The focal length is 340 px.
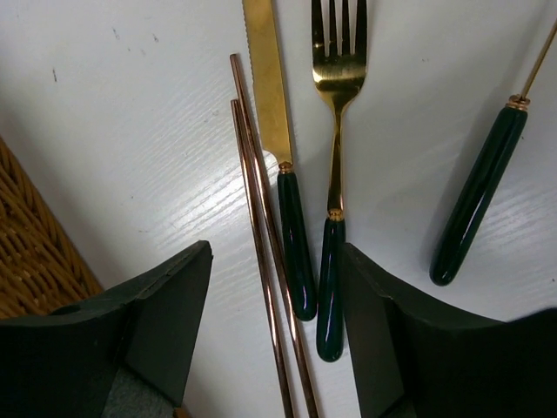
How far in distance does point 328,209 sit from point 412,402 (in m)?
0.109

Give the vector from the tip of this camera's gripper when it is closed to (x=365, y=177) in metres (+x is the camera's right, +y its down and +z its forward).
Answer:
(0.044, -0.033, 0.015)

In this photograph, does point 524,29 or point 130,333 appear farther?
point 524,29

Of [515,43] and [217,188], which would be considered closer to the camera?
[515,43]

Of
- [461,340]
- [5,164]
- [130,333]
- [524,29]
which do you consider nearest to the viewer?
[461,340]

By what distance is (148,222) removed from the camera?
0.199m

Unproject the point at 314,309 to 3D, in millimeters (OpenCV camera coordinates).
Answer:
(15, 55, 184)

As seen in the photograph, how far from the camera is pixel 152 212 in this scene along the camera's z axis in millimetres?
197

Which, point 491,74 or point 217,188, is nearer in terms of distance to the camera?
point 491,74

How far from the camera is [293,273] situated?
0.180 meters

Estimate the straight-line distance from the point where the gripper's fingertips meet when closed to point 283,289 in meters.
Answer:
0.049

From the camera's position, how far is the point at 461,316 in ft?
0.233

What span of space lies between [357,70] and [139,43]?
11.0cm

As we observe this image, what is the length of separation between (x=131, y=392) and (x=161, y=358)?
16 mm

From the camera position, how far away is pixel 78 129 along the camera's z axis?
19.3 cm

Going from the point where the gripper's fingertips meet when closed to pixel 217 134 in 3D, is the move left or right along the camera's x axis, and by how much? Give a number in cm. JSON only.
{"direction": "left", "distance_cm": 3.0}

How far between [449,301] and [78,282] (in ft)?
0.706

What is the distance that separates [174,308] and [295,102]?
0.107 metres

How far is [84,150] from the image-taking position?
196 millimetres

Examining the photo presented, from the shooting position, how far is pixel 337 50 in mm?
149

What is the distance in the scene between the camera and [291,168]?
0.168 m

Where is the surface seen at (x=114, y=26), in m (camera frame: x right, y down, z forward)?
(-0.087, -0.091, 0.171)

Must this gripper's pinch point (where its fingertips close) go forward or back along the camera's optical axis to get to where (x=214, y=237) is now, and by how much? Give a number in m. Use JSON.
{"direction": "forward", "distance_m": 0.043}

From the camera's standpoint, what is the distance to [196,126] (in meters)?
0.176

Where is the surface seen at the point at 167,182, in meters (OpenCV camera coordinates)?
(-0.066, -0.013, 0.189)

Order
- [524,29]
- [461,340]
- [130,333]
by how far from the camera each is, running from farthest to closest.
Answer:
[524,29] > [130,333] > [461,340]

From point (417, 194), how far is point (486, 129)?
0.040 meters
